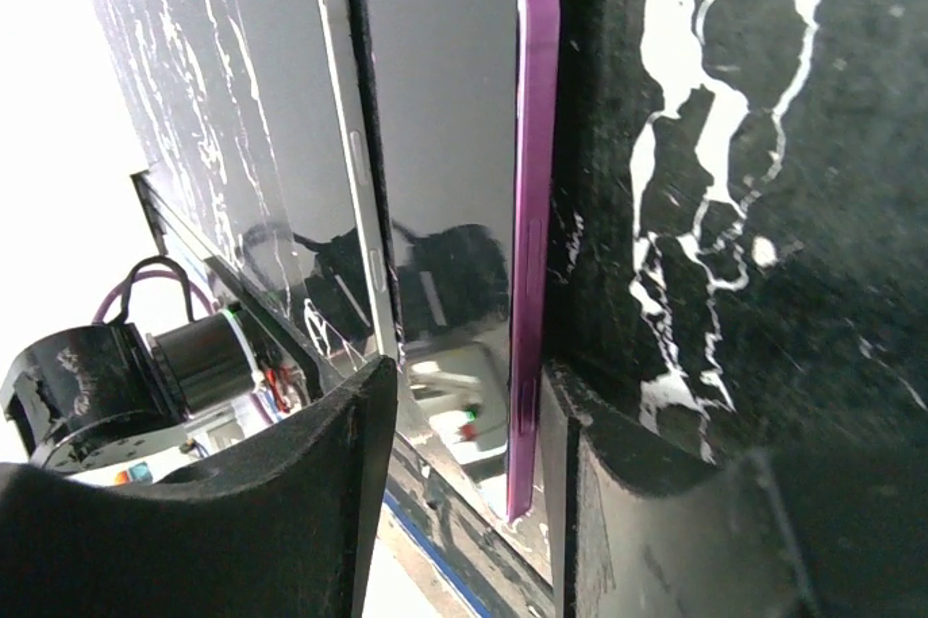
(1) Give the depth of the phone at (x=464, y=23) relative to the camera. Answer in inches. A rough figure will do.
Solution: Approximately 5 inches.
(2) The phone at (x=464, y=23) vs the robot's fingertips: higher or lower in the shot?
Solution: Higher.
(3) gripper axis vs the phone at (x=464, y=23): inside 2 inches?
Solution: no
